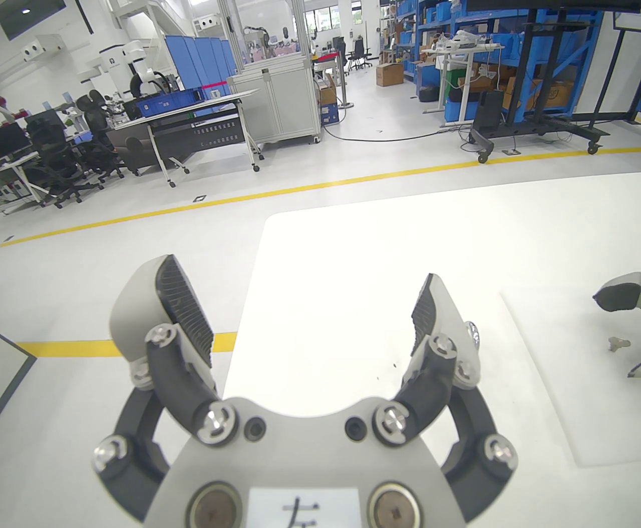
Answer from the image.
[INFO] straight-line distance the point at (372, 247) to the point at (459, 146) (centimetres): 267.8
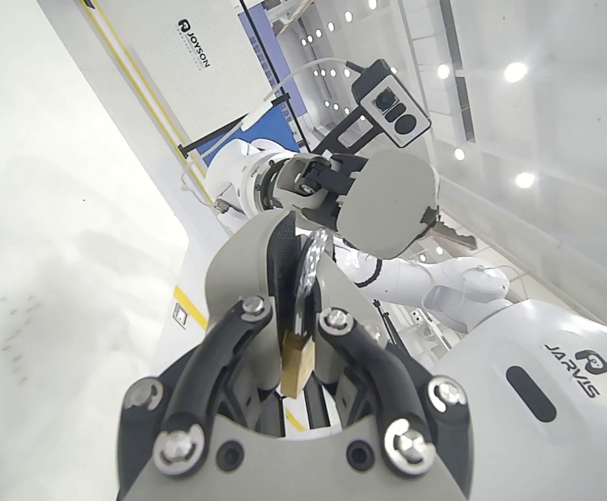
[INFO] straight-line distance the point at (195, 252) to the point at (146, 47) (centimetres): 191.0
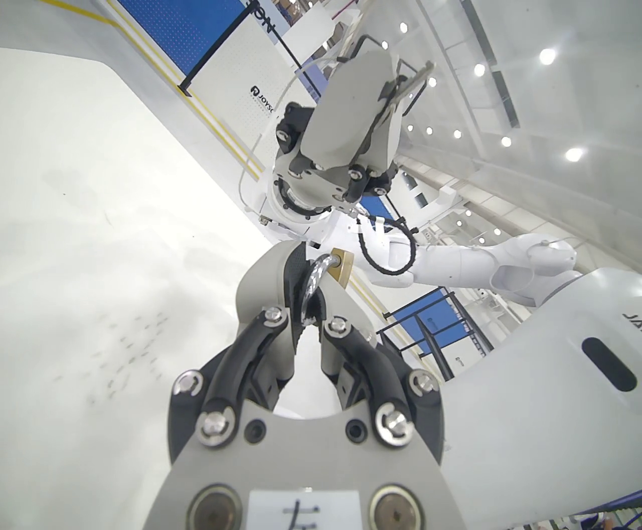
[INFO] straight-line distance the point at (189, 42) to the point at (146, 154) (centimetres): 302.3
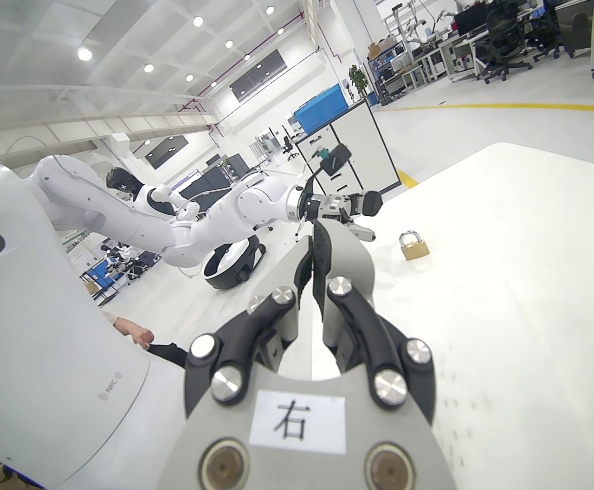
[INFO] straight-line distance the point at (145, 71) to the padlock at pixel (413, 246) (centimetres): 676.8
